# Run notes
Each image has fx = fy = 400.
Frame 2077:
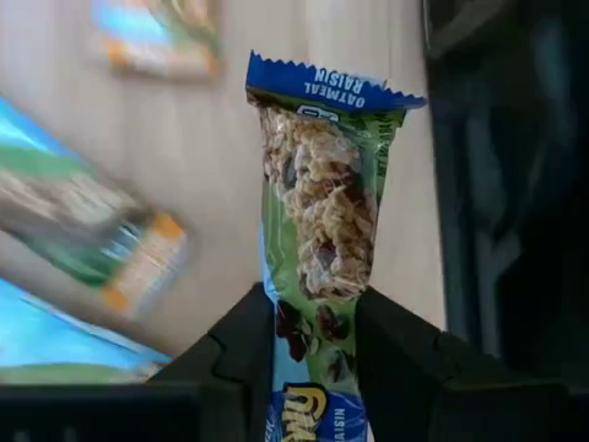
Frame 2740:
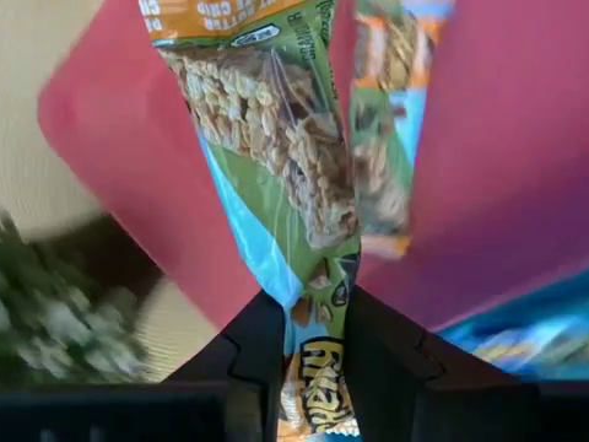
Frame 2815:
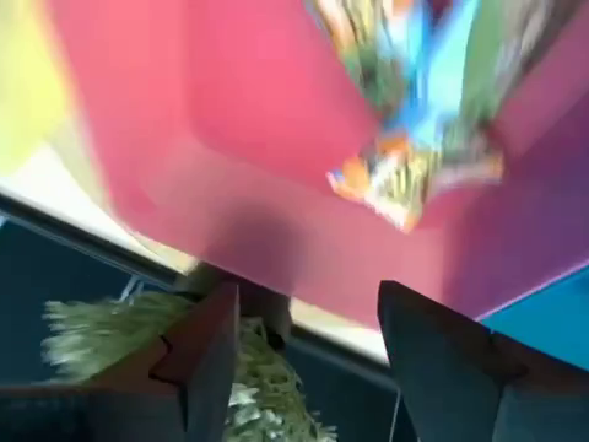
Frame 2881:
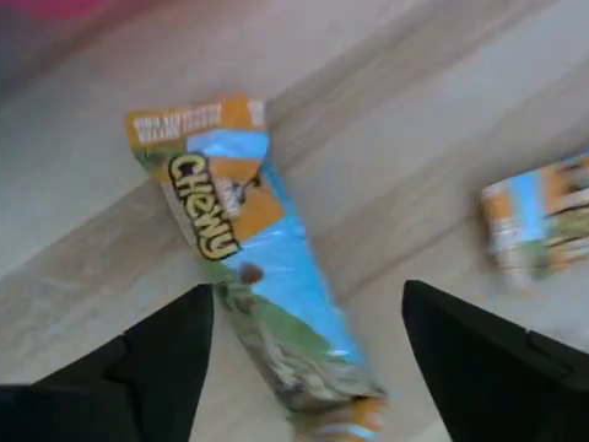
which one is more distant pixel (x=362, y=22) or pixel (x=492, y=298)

Pixel (x=492, y=298).

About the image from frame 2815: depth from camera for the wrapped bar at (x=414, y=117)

About 14.2 cm.

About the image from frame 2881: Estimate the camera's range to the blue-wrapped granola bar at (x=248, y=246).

About 11.5 cm.

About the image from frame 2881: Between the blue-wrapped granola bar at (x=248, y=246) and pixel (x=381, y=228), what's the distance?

About 5.0 cm.

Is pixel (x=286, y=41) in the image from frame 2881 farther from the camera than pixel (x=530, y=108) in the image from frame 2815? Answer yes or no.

No.

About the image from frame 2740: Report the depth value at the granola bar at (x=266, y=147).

About 8.4 cm.

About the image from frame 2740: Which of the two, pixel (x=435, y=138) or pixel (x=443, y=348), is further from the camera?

Pixel (x=435, y=138).

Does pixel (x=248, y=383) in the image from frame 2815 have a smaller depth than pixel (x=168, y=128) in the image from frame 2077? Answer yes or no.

No.

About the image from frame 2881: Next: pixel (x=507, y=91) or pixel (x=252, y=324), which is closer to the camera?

Pixel (x=252, y=324).

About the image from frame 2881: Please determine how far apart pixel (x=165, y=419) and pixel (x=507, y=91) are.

About 14.3 cm.

